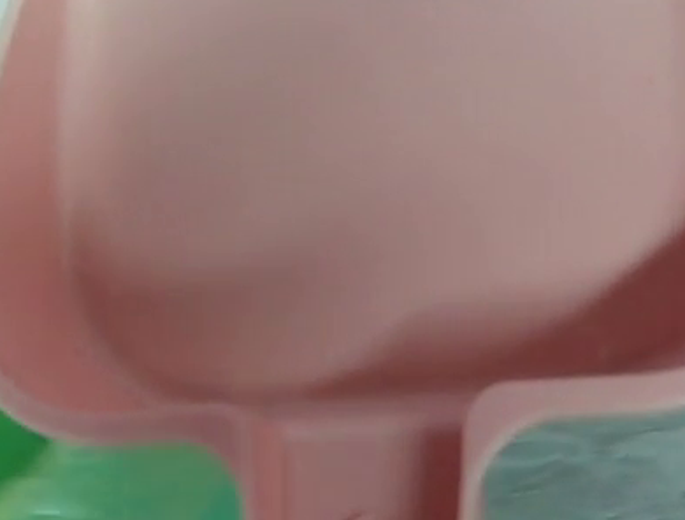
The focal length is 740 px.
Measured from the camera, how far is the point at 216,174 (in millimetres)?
129

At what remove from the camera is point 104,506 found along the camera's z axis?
0.167m

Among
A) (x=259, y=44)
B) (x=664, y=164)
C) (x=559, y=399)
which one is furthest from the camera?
(x=259, y=44)

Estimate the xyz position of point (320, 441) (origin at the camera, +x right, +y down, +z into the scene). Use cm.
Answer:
(-0.2, 1.9, 7.5)

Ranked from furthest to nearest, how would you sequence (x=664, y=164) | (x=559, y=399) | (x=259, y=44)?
(x=259, y=44)
(x=664, y=164)
(x=559, y=399)

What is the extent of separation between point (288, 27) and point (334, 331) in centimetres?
5.8

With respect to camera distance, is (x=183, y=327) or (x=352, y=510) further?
(x=183, y=327)

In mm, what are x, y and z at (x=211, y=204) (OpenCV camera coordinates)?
(-23, -10, 128)

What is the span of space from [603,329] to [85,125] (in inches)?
4.04

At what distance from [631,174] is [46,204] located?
102 millimetres

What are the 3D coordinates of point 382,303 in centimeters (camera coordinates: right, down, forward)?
(0.6, 0.7, 11.7)

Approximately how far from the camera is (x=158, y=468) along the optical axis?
17.6 centimetres

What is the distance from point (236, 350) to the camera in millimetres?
121

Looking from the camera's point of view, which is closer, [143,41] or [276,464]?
[276,464]

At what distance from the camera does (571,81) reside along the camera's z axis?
117mm

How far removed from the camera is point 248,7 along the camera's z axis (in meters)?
0.137

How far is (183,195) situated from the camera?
0.130 m

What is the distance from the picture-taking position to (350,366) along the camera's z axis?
11.7 cm

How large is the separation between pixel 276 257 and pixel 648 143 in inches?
2.52

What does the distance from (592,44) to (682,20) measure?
0.018 m

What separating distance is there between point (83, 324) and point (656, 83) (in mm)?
107

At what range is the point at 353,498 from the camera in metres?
0.073

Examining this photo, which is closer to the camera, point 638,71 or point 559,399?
point 559,399
